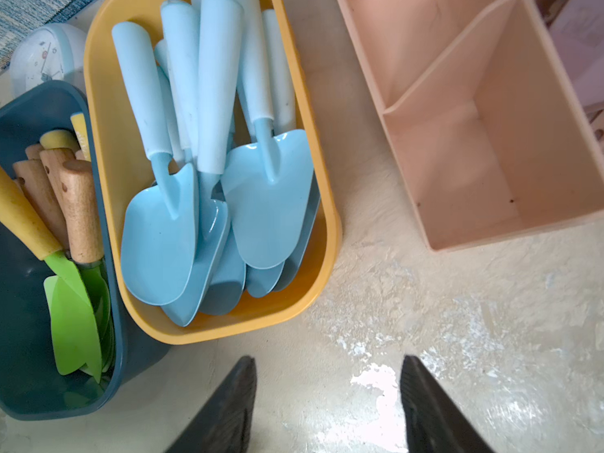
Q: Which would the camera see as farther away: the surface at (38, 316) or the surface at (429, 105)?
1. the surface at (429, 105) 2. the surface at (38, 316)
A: 2. the surface at (38, 316)
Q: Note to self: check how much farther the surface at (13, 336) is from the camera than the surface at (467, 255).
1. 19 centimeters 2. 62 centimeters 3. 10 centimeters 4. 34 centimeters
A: 3. 10 centimeters
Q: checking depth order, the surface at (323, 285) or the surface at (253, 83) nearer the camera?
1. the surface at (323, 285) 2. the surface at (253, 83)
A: 1. the surface at (323, 285)
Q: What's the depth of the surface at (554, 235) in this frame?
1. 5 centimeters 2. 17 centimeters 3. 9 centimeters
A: 2. 17 centimeters
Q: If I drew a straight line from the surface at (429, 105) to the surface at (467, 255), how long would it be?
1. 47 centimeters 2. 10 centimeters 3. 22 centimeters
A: 2. 10 centimeters
